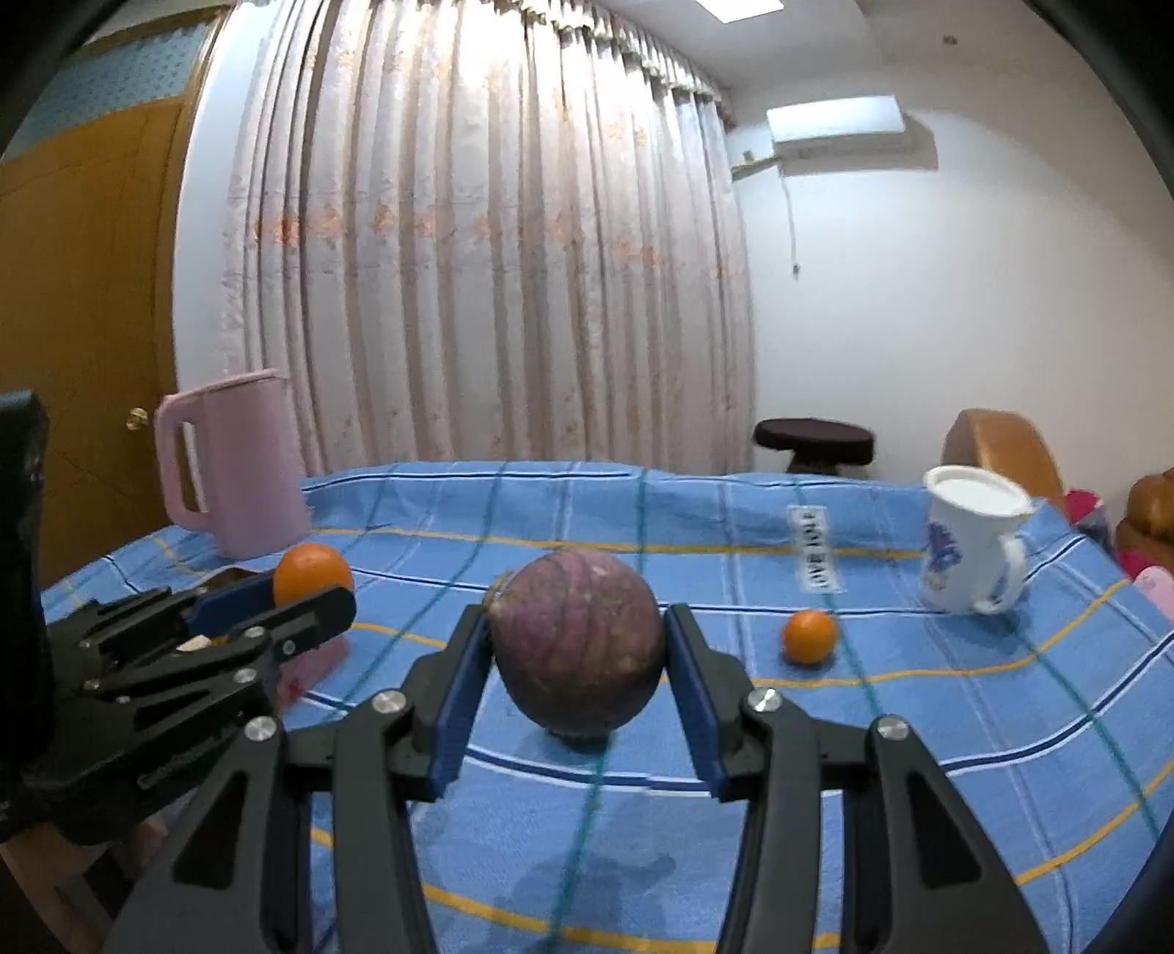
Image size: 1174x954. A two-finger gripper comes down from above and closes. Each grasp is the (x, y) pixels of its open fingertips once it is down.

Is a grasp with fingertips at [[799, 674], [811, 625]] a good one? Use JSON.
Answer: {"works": true}

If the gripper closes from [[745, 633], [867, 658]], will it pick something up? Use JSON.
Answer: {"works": true}

